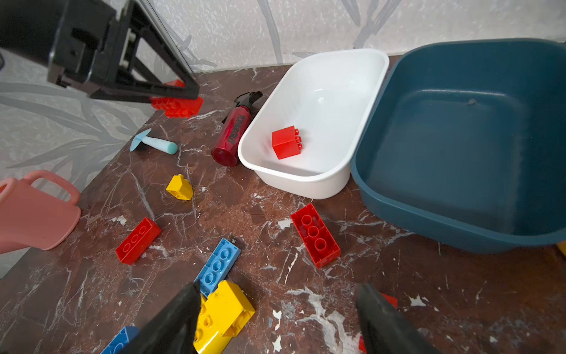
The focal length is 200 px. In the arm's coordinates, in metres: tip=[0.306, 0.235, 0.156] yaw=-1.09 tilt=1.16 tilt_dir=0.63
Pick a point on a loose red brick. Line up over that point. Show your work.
Loose red brick: at (315, 236)
Where the gripper would land: (321, 320)
Offset right in the image ≈ 0.009 m (measured parallel to the ground, though from here the point appears left of the landing spot)
Offset up in the image ≈ 0.073 m
Image right, in the arm's axes = (cos(yaw), sin(yaw)) = (cos(-1.09), sin(-1.09)) = (0.462, -0.887)
Image up, in the arm's axes = (-sin(yaw), cos(yaw)) = (0.887, 0.462)
Move = offset right · image right + offset up · image up = 0.009 · (0.462, -0.887) + 0.073 · (0.887, 0.462) = (0.069, 0.026) m
New position = tip + move = (0.306, 0.235) + (0.069, 0.026) = (0.375, 0.261) m
Distance to move = √(0.069² + 0.026²) = 0.074 m
Lined up already (within 0.02 m)? 0.074 ≥ 0.02, so no
